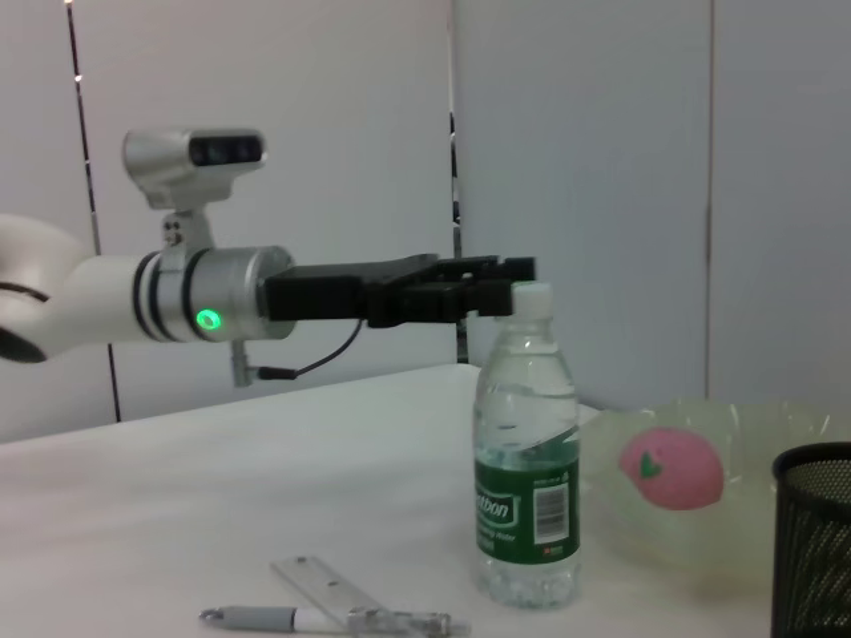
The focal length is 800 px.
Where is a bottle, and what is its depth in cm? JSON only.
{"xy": [527, 408], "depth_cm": 42.9}
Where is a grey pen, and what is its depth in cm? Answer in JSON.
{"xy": [249, 618], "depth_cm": 44.4}
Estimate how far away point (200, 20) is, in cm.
83.0
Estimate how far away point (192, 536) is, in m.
0.564
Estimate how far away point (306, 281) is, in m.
0.469
